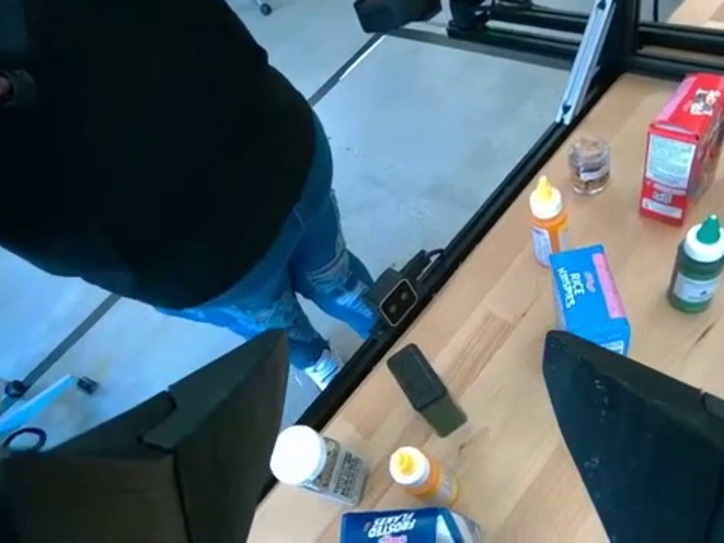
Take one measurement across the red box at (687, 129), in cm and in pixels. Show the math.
Real size ≈ 13.5 cm
Opposite edges: (663, 220), (702, 74)
Size in pixels = sqrt((702 - 663)^2 + (220 - 74)^2) = 151 px
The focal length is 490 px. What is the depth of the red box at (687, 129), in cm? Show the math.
Distance = focal length * real size / size in pixels = 490 * 13.5 / 151 = 43.8 cm
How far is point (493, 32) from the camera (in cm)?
74.9
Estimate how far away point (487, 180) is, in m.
1.730
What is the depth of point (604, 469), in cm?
8.4
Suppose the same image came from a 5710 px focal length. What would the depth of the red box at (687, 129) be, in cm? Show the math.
Distance = focal length * real size / size in pixels = 5710 * 13.5 / 151 = 510.5 cm
